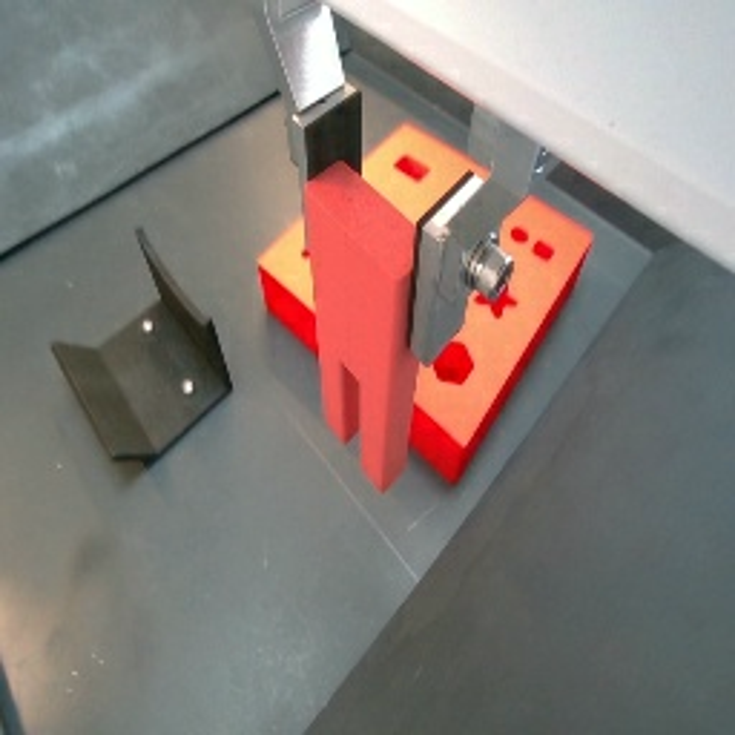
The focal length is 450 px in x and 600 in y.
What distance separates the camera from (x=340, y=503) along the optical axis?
1.192 ft

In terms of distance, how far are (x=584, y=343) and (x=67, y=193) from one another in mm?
585

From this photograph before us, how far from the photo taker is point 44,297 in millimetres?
470

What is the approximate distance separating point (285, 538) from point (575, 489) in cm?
21.3

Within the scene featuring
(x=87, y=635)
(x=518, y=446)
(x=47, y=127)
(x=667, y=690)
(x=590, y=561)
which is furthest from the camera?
(x=47, y=127)

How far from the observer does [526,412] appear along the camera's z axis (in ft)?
1.312

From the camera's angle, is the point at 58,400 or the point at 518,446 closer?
the point at 518,446

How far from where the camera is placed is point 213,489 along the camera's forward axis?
369mm

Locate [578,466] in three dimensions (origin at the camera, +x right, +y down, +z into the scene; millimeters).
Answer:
(154, 52, 314)

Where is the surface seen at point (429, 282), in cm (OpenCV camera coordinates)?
(1.8, -1.6, 11.2)

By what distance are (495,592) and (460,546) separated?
53 mm

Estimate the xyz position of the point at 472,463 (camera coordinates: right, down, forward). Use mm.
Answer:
(96, 61, 378)

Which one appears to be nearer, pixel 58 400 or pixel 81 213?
pixel 58 400

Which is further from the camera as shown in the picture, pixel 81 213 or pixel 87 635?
pixel 81 213

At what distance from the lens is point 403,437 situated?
17.4 centimetres

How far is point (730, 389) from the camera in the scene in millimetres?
279

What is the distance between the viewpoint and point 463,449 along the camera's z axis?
0.333m

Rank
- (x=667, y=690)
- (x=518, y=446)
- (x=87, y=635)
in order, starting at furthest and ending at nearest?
(x=518, y=446) > (x=87, y=635) > (x=667, y=690)

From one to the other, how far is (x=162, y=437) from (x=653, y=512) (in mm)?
361

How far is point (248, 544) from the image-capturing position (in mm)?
348

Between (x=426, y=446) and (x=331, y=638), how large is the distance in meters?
0.132

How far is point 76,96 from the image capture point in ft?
1.722

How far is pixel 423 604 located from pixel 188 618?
0.170 m
